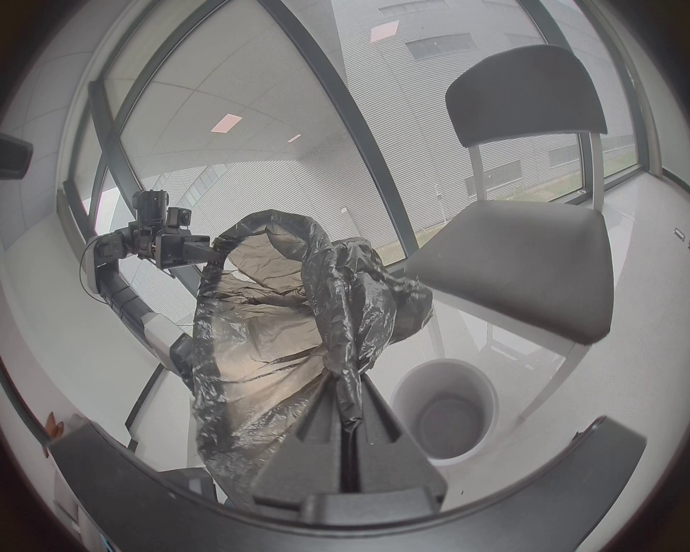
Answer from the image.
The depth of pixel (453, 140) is 683 mm.
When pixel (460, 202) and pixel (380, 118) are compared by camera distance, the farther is pixel (460, 202).
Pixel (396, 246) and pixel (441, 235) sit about 654 mm from each other.
